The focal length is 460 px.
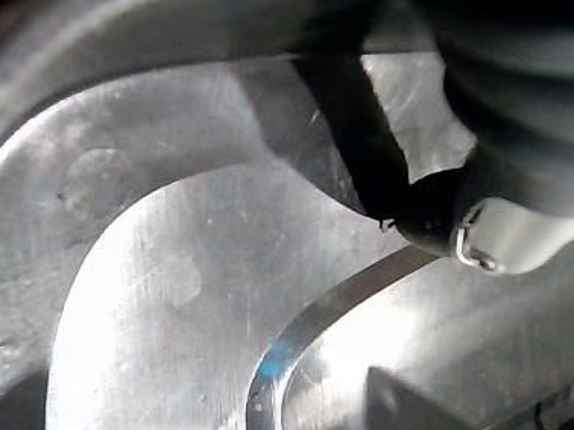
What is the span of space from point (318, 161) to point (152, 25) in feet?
0.142

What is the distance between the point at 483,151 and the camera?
69 millimetres

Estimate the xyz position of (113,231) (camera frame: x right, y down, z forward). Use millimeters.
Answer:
(-28, 3, 71)

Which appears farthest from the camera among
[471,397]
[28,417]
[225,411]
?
[471,397]

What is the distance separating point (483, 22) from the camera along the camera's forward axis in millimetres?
48

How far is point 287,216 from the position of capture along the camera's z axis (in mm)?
91

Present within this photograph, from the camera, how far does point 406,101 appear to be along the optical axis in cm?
10.4

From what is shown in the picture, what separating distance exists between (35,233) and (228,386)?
0.047 m

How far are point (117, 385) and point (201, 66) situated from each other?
0.055 metres

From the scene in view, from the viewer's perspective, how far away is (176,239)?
7.8 centimetres

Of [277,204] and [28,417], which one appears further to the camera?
[277,204]

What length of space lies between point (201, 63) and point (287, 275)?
1.73 inches

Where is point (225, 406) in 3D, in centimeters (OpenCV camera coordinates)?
(-1.2, 3.8, 8.9)

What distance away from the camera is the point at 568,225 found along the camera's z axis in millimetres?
72

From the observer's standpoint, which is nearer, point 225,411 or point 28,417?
point 28,417

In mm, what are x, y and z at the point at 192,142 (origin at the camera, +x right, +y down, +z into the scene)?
(-16, -12, 77)

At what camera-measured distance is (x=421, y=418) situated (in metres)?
0.123

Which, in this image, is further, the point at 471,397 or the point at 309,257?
the point at 471,397

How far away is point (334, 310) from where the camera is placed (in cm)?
10.2

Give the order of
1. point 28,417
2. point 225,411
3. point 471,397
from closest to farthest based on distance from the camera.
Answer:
point 28,417, point 225,411, point 471,397

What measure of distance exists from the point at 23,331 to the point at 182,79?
4.6 cm

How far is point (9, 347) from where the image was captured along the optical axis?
64 mm
